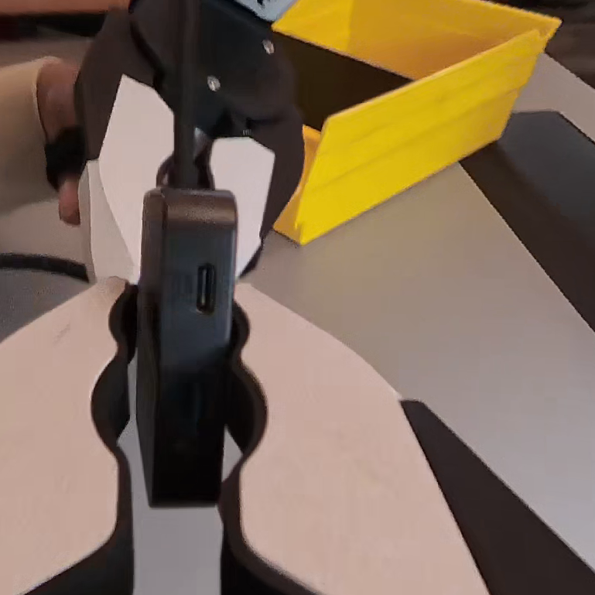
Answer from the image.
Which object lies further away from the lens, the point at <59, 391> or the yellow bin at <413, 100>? Comparing the point at <59, 391> with the yellow bin at <413, 100>, the object at greater depth is the yellow bin at <413, 100>.
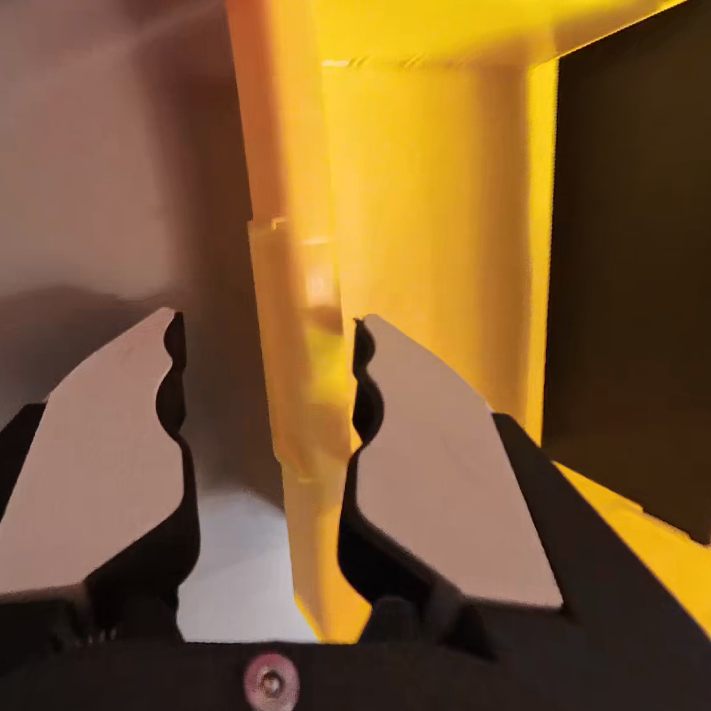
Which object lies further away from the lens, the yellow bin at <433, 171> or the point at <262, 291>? Comparing the yellow bin at <433, 171> with the point at <262, 291>, the object at greater depth is the yellow bin at <433, 171>.
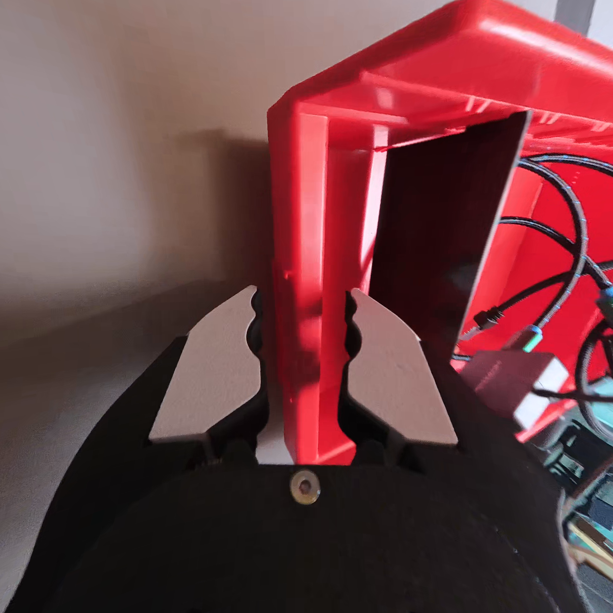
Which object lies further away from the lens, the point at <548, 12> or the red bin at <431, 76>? Comparing the point at <548, 12> with the red bin at <431, 76>, the object at greater depth is the point at <548, 12>.
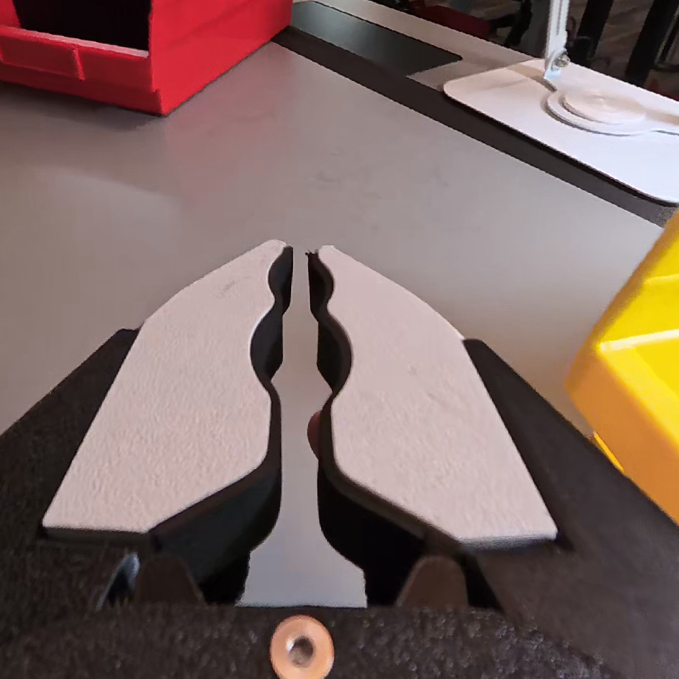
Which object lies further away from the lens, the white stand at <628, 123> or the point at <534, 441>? Comparing the white stand at <628, 123> with the point at <534, 441>, the object at greater depth is the white stand at <628, 123>.
